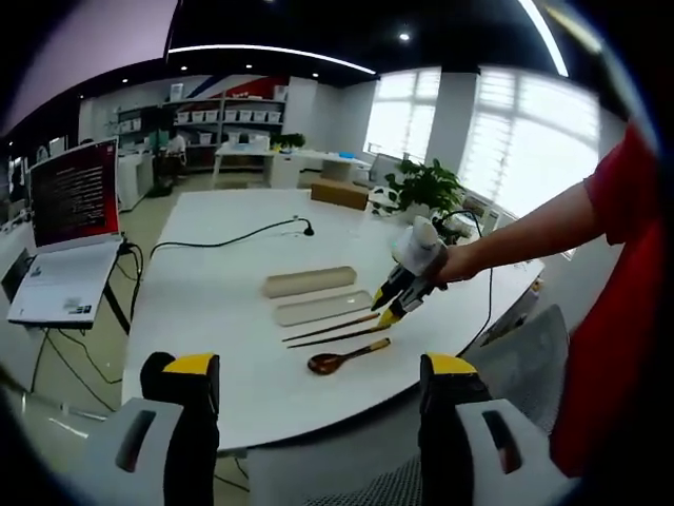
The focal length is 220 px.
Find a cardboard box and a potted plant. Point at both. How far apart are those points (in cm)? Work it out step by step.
Cardboard box: pixel (326, 190), depth ≈ 114.7 cm
Potted plant: pixel (429, 190), depth ≈ 103.3 cm
Gap across the image ≈ 52.7 cm
Depth gap = 114.7 − 103.3 = 11.4 cm
Straight-line distance = √(gap across the image² + depth gap²) = √(52.7² + 11.4²) = 53.9 cm
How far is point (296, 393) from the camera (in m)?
0.309
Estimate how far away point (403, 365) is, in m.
0.385
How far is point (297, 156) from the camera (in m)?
3.052
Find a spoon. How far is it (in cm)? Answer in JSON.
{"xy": [323, 364], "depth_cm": 35.2}
